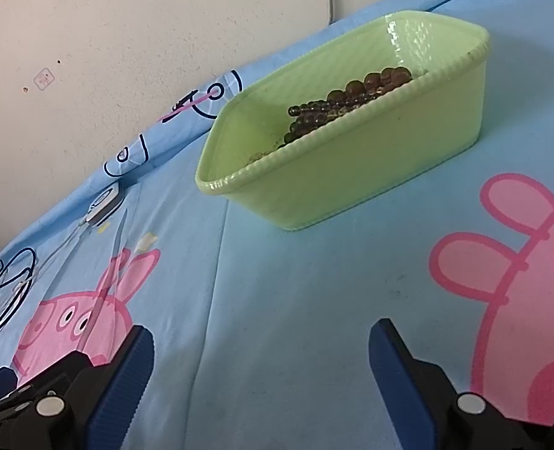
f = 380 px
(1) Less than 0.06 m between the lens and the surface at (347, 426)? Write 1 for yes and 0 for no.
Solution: 0
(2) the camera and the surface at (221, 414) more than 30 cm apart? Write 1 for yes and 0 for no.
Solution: 0
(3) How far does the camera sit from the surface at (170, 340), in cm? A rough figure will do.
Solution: 20
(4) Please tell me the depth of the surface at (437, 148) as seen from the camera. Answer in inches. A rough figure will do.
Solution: 7
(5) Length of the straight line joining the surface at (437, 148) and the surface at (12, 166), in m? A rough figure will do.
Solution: 0.64
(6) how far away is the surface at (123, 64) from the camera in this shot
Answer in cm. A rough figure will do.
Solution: 45
